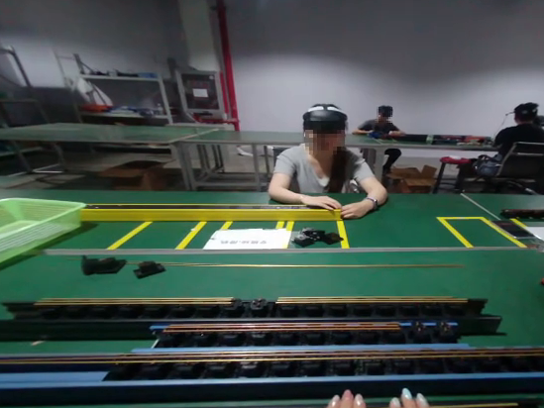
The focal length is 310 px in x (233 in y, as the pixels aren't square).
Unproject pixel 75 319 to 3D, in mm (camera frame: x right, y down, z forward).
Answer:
(-326, 269, 616)

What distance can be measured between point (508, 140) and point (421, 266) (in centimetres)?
346.0

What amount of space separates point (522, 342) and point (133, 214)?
3.840 feet

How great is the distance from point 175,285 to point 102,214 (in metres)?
0.558

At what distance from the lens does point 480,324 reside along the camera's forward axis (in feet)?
1.543

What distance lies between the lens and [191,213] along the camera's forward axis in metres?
1.157

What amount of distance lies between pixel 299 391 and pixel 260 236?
641 millimetres

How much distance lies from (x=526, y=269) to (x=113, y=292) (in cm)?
98.4

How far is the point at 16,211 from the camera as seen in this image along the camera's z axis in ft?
3.966

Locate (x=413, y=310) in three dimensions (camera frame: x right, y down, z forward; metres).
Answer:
(0.254, 0.257, 0.505)

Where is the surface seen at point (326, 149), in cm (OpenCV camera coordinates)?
(24.4, -31.6, 135.3)

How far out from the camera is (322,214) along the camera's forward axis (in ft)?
3.452

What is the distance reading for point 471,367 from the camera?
379mm

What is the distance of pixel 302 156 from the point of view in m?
1.486

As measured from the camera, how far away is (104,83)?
8855mm

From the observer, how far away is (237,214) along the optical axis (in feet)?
3.678

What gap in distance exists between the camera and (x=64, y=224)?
111.6 cm

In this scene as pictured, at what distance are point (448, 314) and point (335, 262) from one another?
1.149ft
